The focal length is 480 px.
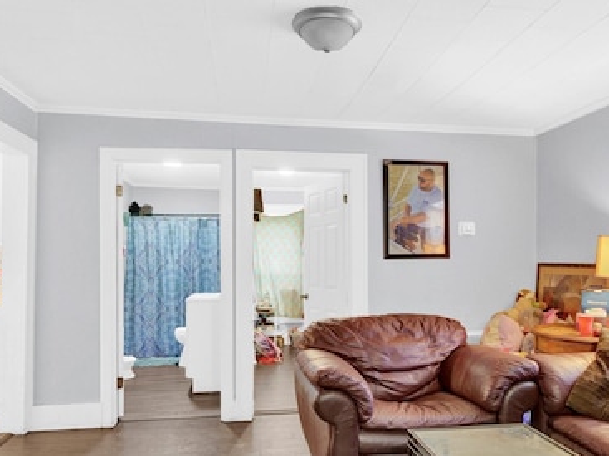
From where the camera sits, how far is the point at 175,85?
11.2ft

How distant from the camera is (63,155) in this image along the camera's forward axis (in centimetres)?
387

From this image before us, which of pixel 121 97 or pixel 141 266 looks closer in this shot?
pixel 121 97

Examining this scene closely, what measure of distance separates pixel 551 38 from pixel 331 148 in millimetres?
1940

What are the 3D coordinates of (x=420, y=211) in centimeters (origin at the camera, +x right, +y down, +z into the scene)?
(103, -14, 424)

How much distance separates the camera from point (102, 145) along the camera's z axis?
392cm

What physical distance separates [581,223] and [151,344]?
5.10m

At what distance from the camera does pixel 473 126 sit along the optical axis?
4320 millimetres

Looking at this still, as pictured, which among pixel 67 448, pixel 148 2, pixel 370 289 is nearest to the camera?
pixel 148 2

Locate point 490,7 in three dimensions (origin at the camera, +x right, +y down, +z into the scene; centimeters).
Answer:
(89, -104, 234)

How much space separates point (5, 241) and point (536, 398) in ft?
12.2

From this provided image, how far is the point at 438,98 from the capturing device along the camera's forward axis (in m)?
3.61

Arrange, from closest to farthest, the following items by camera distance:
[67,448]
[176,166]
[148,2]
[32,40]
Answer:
[148,2] < [32,40] < [67,448] < [176,166]

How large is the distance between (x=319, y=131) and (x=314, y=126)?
0.19 feet

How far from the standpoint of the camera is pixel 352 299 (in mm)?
4120

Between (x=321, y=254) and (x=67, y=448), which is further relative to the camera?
(x=321, y=254)

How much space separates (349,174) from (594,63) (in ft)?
6.41

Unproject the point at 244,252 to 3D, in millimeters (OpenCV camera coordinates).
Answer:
(-475, 211, 3926)

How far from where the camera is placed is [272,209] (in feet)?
25.0

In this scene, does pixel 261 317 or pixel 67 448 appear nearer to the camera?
pixel 67 448

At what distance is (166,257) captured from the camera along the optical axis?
6611 millimetres

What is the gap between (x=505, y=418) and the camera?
240cm

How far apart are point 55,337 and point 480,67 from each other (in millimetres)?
3590
